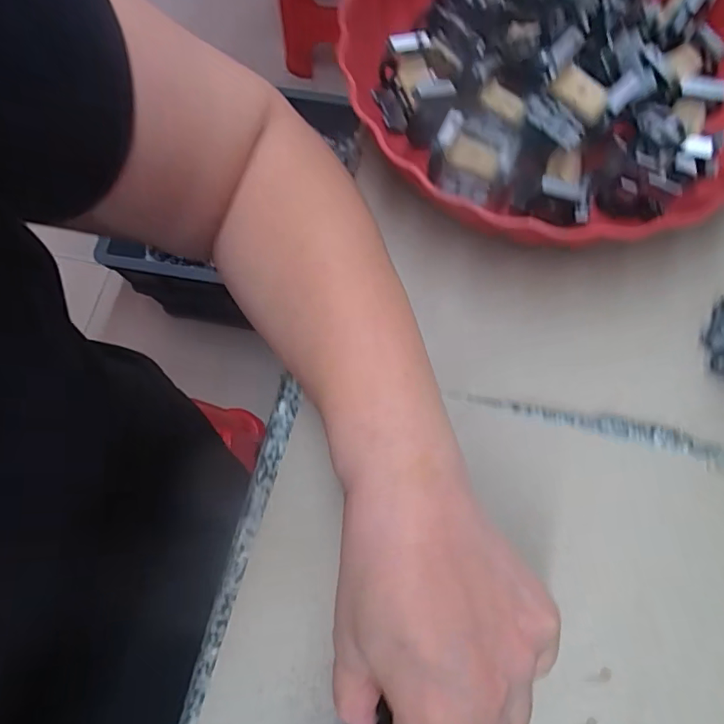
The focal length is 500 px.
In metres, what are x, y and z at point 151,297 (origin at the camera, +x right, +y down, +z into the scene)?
(-0.429, -0.128, 1.092)

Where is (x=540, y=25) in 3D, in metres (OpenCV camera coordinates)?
(0.101, -0.187, 0.285)

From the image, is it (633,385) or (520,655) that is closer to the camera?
(520,655)

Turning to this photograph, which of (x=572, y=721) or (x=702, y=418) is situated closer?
(x=572, y=721)

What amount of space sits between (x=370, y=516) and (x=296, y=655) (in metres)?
0.10

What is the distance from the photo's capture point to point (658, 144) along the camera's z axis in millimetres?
251

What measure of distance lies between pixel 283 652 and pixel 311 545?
50 millimetres

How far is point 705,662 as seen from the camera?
21.4 cm

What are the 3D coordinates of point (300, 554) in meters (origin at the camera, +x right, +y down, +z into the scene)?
(-0.030, 0.096, 0.248)

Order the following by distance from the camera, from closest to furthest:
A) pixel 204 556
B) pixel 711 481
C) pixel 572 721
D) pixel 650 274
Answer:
pixel 572 721 → pixel 711 481 → pixel 650 274 → pixel 204 556

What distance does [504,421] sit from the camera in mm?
259

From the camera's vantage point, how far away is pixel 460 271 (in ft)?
0.95

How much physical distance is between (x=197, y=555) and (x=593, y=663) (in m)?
0.28

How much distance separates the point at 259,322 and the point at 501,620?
164 millimetres

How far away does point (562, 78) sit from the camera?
247mm

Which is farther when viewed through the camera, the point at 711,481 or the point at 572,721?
the point at 711,481

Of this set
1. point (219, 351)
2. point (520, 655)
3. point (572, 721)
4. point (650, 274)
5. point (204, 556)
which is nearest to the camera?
point (520, 655)

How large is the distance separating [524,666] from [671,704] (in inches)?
4.30

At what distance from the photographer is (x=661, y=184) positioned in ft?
0.84

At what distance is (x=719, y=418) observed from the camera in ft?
0.82

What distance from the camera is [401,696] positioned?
15.3 cm

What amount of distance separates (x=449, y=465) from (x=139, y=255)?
2.907ft

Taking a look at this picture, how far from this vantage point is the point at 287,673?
23.1 centimetres
